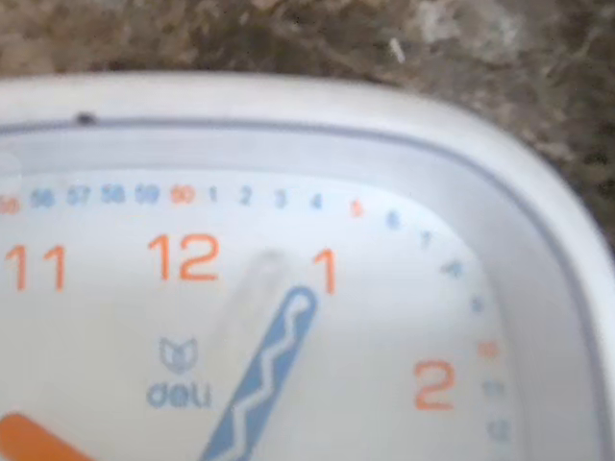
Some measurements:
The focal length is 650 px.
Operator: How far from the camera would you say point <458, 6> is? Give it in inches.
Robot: 4.2 in
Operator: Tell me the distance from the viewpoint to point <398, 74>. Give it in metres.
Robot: 0.106 m
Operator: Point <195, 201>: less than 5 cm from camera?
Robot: Nope
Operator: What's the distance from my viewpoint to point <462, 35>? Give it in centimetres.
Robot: 10.8 cm
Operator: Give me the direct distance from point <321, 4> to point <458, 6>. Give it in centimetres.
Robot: 2.1 cm
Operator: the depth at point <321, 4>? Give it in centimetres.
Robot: 10.3 cm
